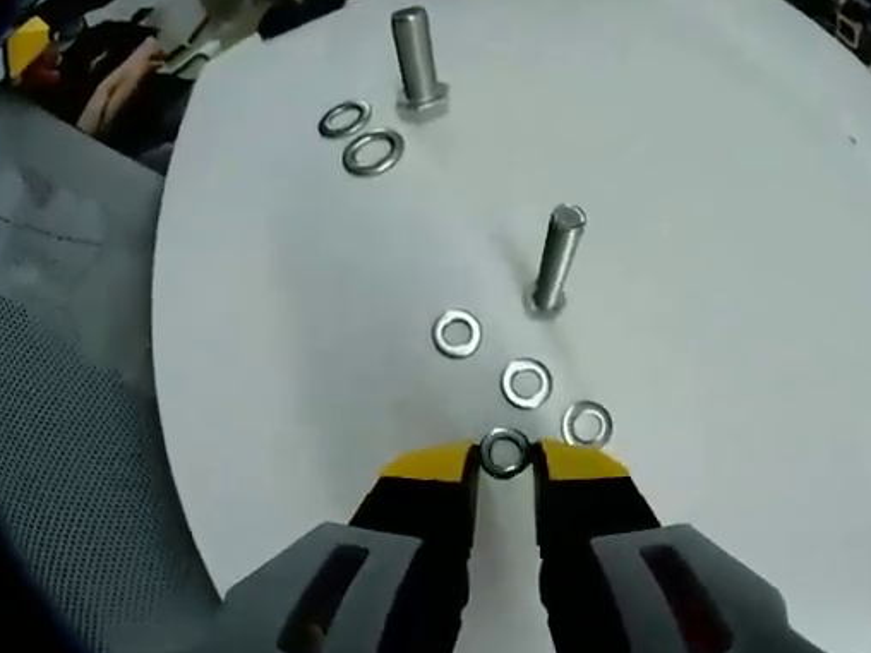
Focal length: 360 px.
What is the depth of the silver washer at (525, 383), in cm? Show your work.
Real size ≈ 1.9 cm
Edge pixels: (501, 383), (551, 383)
Size in pixels = 551 - 501 = 50 px
Distance = focal length · real size / size in pixels = 360 · 1.9 / 50 = 13.7 cm
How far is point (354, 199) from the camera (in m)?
0.173
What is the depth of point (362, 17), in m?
0.283
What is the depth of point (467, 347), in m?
0.140
